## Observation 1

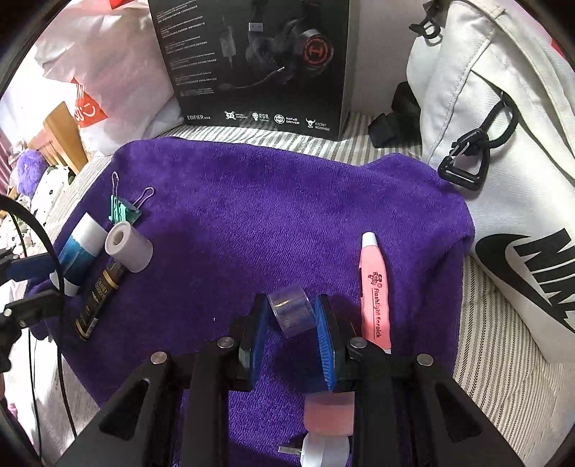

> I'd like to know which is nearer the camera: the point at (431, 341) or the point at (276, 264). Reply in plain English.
Between the point at (431, 341) and the point at (276, 264), the one closer to the camera is the point at (431, 341).
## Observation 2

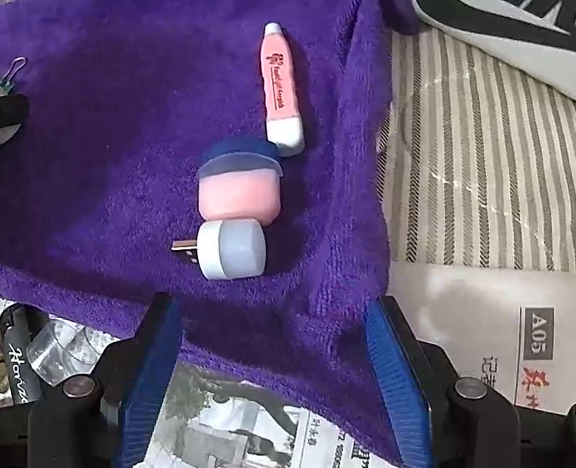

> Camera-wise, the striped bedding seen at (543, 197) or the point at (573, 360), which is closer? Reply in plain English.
The nearer to the camera, of the striped bedding seen at (543, 197) and the point at (573, 360), is the point at (573, 360).
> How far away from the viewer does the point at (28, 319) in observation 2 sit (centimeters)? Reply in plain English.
The distance between the lens and the point at (28, 319) in observation 2 is 17.1 centimeters.
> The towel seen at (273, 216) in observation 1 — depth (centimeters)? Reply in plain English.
The towel seen at (273, 216) in observation 1 lies at roughly 16.0 centimeters from the camera.
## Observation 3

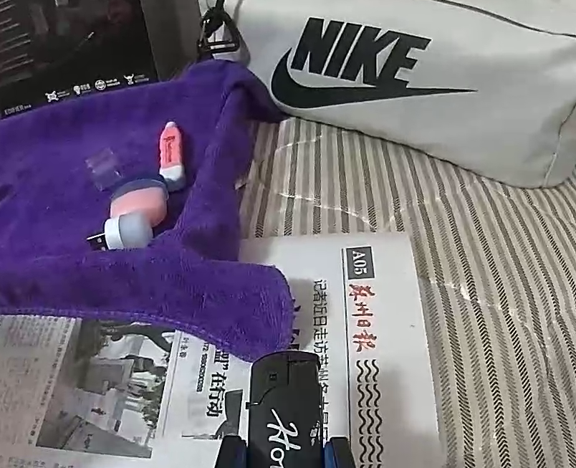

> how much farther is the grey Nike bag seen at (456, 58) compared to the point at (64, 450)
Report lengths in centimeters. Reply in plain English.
The depth of the grey Nike bag seen at (456, 58) minus the depth of the point at (64, 450) comes out to 8.0 centimeters.
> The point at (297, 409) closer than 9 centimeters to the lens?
No
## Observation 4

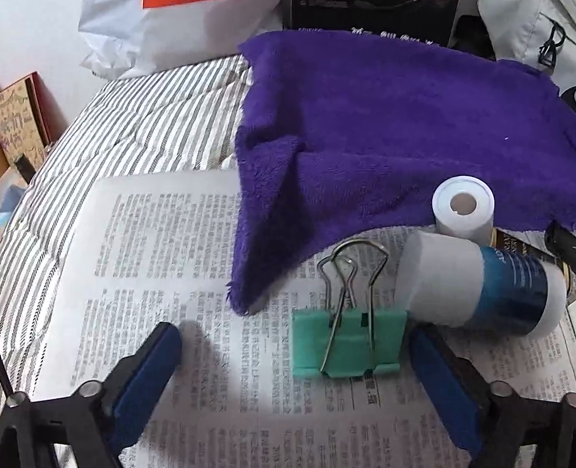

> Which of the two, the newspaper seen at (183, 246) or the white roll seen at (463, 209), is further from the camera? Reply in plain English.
Between the newspaper seen at (183, 246) and the white roll seen at (463, 209), the object deeper in the scene is the newspaper.
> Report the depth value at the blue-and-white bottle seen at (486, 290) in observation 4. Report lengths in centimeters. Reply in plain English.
The camera is separated from the blue-and-white bottle seen at (486, 290) in observation 4 by 8.8 centimeters.
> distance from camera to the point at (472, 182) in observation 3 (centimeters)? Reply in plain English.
The point at (472, 182) in observation 3 is at a depth of 28.2 centimeters.
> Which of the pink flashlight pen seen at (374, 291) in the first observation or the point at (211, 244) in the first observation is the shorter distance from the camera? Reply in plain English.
Comparing the pink flashlight pen seen at (374, 291) in the first observation and the point at (211, 244) in the first observation, the smaller distance from the camera belongs to the pink flashlight pen seen at (374, 291) in the first observation.
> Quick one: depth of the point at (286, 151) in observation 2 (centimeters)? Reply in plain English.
The range from the camera to the point at (286, 151) in observation 2 is 18.6 centimeters.
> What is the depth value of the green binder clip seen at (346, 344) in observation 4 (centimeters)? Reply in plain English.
The distance from the camera to the green binder clip seen at (346, 344) in observation 4 is 9.9 centimeters.
